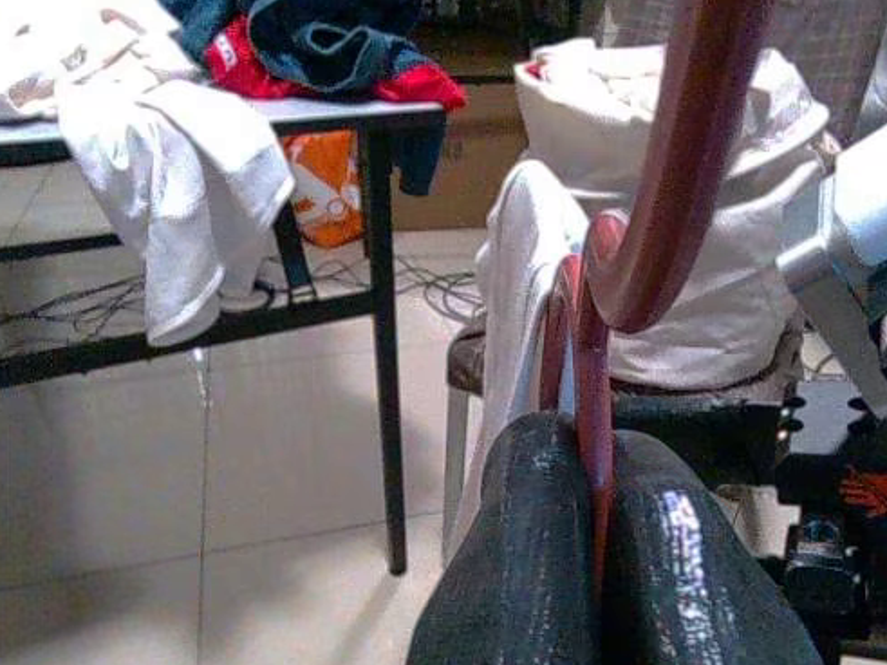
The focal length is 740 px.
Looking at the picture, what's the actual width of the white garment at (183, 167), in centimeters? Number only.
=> 15.6
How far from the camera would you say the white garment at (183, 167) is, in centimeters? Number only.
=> 62.7
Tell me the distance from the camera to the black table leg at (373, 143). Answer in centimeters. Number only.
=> 76.5
